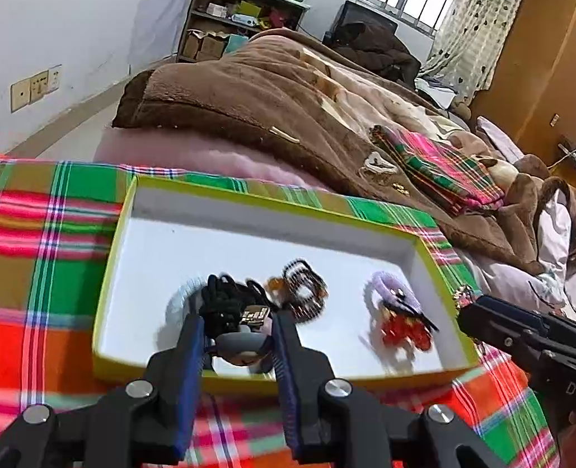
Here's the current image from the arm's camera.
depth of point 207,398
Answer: about 0.172 m
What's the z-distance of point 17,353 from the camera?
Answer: about 0.136 m
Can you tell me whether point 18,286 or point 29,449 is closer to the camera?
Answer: point 29,449
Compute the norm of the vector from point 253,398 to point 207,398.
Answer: about 0.027 m
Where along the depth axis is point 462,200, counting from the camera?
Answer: about 0.622 m
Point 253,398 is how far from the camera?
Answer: about 0.183 m
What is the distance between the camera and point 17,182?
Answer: about 0.214 m
